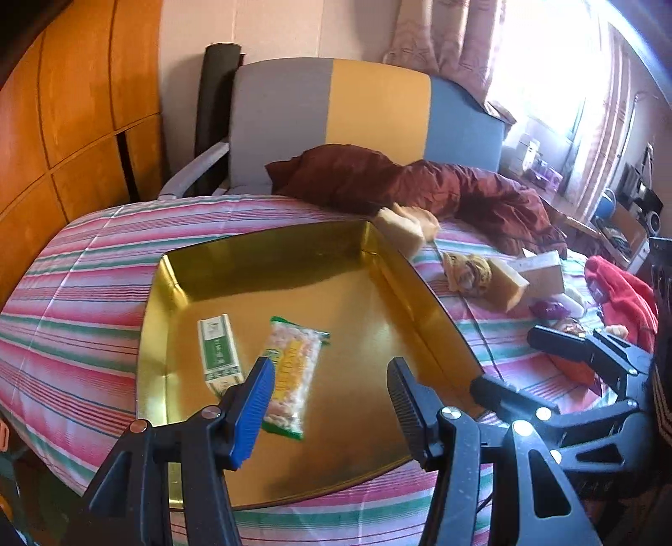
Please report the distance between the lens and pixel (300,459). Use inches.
The depth is 7.2 in.
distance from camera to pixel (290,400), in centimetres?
Estimated at 19.6 cm.
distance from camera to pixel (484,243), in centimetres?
Pixel (484,243) sits about 44.2 cm away.
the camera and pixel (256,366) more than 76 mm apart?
Yes.
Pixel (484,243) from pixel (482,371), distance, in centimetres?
Somewhere around 35.4 cm.
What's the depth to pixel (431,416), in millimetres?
Approximately 75 mm.
